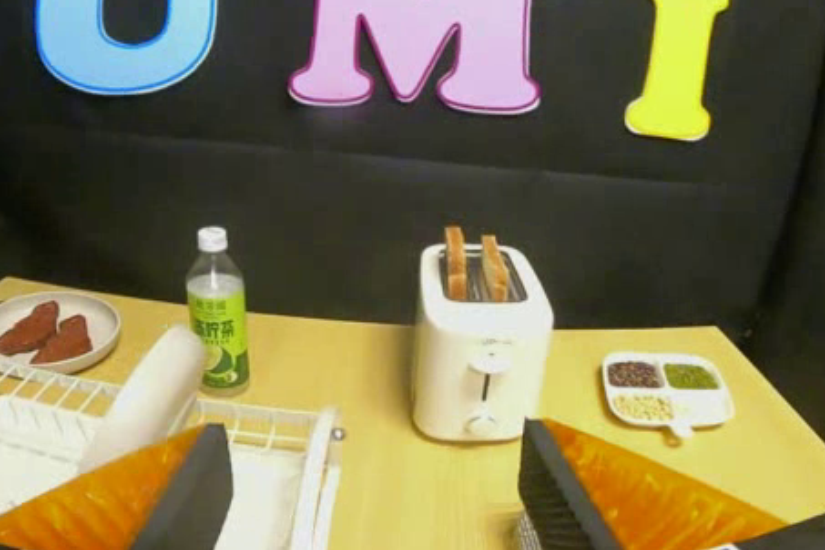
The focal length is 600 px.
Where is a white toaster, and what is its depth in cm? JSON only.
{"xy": [481, 337], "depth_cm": 49.7}
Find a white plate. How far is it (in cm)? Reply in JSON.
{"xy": [2, 315], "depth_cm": 64.0}
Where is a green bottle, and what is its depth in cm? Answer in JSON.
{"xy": [213, 283], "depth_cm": 55.9}
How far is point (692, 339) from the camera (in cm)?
75.6
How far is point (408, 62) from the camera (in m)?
0.76
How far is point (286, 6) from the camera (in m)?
0.72
